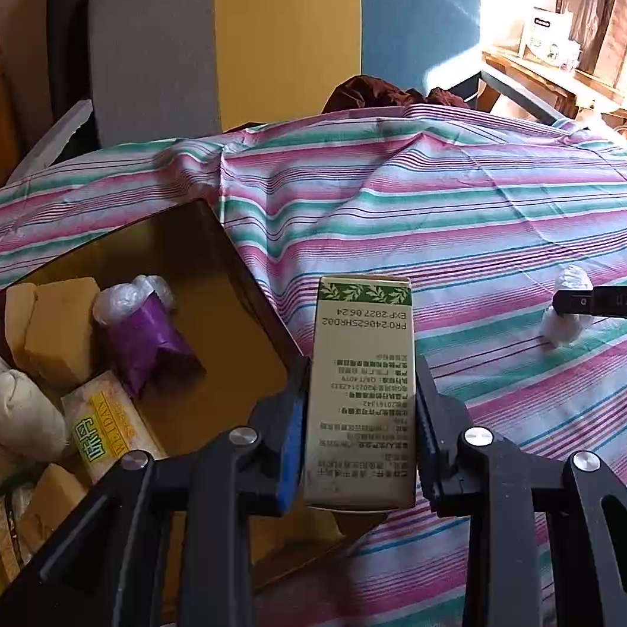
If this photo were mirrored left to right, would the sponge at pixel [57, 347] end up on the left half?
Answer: No
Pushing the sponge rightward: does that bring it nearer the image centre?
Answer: Yes
